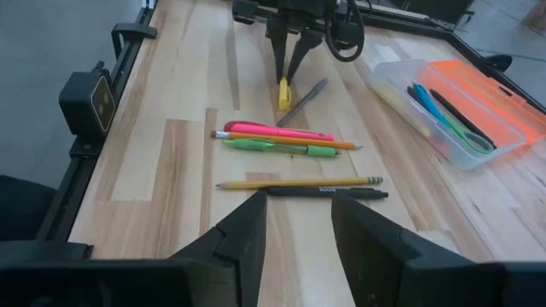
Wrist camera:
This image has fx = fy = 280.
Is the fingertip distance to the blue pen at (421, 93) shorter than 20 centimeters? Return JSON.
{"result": false}
